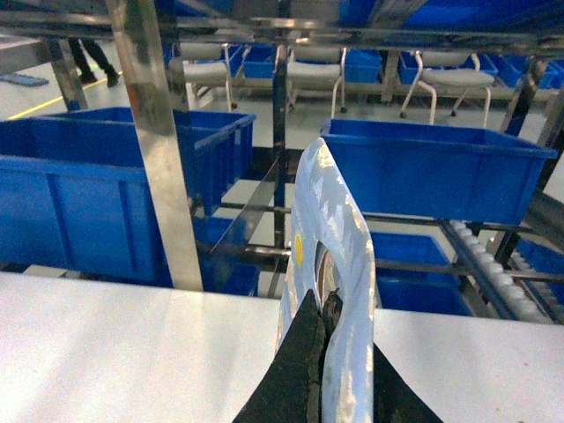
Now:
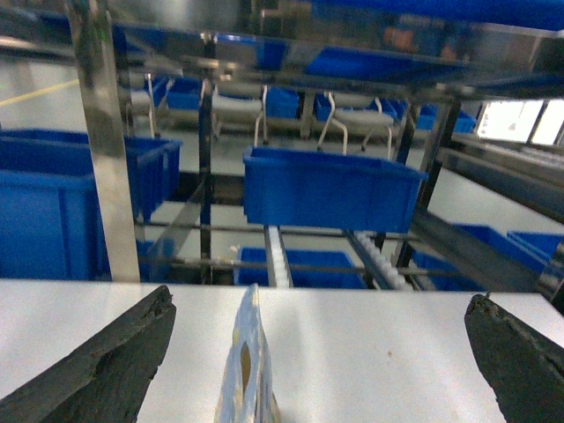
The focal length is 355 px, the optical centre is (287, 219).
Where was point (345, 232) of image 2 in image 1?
[439, 220]
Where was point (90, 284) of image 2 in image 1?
[150, 289]
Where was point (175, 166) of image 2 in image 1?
[248, 142]
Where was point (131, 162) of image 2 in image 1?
[188, 154]
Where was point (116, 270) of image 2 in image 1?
[176, 275]
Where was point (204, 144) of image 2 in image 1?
[277, 117]
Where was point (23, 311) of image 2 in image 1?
[82, 318]
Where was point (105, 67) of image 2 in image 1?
[149, 37]
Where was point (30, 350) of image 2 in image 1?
[85, 368]
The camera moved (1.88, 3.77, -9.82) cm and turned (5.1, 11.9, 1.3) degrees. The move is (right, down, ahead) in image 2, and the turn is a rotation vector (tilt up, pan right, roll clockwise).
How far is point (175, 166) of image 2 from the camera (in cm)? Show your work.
Match in image 1: (248, 142)
Lens distortion: small
Corrected for the turn = (248, 142) rotated by (-5.1, -11.9, -1.3) degrees = (170, 174)
Shift in y = 174 - 166 = 8 px, too small to triangulate
Depth ~ 107.6 cm
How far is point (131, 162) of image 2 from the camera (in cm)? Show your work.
Match in image 1: (188, 154)
Lens distortion: small
Corrected for the turn = (188, 154) rotated by (-5.1, -11.9, -1.3) degrees = (103, 185)
Shift in x = 103 - 131 = -28 px
Pixels from centre = 103 - 287 = -184 px
Depth = (focal length * move right - pixels from centre * move ahead) / shift = (355 * 1.88 - (-184) * (-9.82)) / (-28) = (667.4 - 1806.88) / (-28) = -1139.48 / (-28) = 40.7 cm
